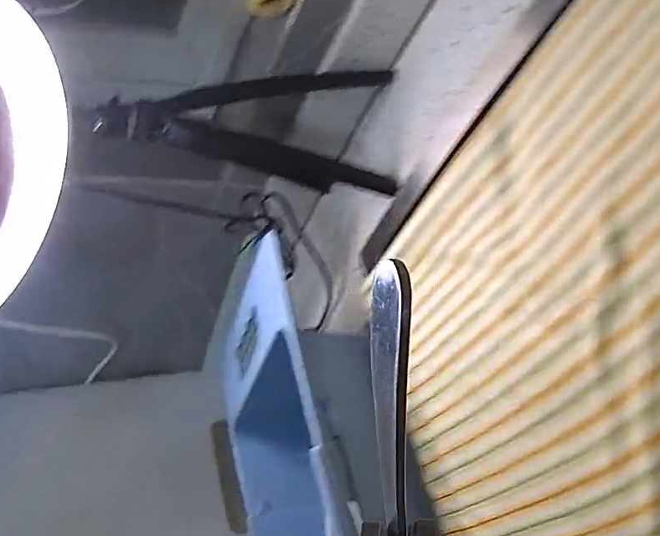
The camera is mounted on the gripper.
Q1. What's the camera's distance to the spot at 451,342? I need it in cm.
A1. 23.5 centimetres.

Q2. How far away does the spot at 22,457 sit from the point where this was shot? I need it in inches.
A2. 20.2 inches.

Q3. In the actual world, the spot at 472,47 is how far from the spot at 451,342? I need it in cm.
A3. 19.1 centimetres.

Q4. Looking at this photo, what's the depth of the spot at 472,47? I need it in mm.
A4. 299 millimetres.

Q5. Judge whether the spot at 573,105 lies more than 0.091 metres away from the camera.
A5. Yes.

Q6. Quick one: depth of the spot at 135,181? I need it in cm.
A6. 42.2 centimetres.

